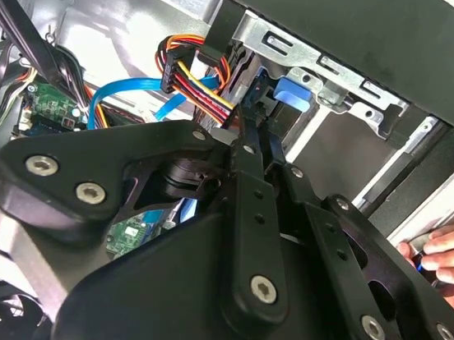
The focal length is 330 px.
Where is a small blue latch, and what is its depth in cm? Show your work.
Position in the image: (289, 92)
Endpoints: (276, 86), (309, 102)
Apparent size = √((309 - 276)² + (102 - 86)²) = 37 px
Physical size ≈ 1.7 cm
Distance = focal length · physical size / apparent size = 330 · 1.7 / 37 = 15.2 cm
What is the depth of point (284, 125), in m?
0.164
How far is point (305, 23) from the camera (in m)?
0.120
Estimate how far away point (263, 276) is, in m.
0.068
